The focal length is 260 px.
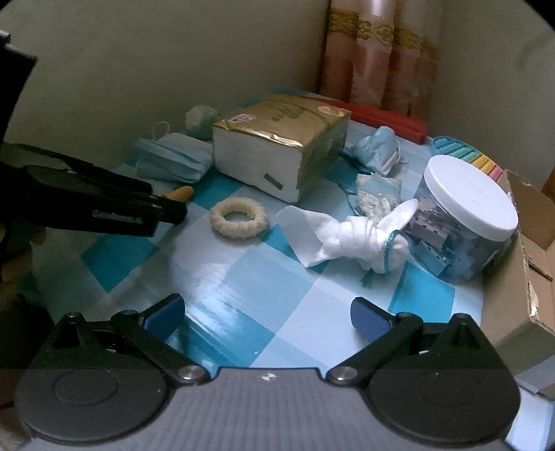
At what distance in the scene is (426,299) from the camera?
0.169 m

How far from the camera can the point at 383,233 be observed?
0.157 m

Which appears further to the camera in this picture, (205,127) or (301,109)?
(205,127)

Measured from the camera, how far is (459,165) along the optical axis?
18.1cm

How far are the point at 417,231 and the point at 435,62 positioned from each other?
0.938m

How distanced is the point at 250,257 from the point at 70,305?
0.480ft

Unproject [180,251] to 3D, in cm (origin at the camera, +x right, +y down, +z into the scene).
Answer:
(-6.9, 1.0, 19.0)

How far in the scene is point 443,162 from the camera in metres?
0.179

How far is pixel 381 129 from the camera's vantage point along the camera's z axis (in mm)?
300

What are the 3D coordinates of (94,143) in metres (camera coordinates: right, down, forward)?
(-0.203, -0.109, 0.235)

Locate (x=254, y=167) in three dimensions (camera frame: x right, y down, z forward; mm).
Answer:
(-14, -63, 226)

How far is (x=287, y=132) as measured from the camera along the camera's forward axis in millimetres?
207

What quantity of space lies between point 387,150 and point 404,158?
0.067 metres

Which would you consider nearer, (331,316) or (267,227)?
(331,316)

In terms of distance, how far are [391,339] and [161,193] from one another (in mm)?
233

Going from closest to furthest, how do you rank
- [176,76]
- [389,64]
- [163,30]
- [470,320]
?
[470,320]
[163,30]
[176,76]
[389,64]

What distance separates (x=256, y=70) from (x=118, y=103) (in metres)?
0.267

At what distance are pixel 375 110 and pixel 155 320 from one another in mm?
456

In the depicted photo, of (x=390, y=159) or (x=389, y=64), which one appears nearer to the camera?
(x=390, y=159)

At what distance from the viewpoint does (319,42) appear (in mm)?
500

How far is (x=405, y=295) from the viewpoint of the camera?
172 millimetres

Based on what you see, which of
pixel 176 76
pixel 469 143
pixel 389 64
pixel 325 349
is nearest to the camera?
pixel 325 349

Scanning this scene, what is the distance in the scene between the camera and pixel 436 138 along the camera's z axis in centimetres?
36.7
